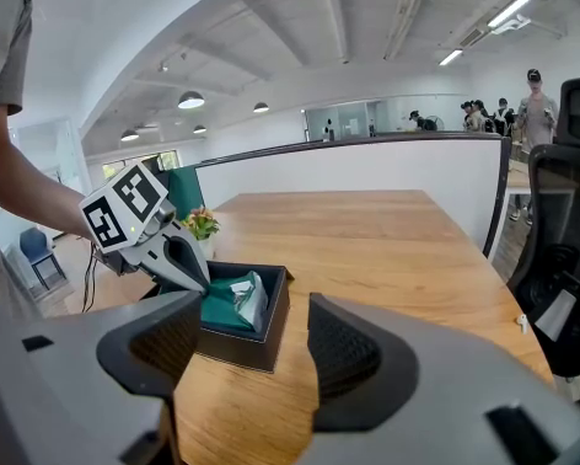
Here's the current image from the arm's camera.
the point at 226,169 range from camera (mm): 1122
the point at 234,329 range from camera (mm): 213
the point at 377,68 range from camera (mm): 4480
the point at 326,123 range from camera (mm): 5735
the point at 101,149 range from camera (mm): 3397
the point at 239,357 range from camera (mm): 225
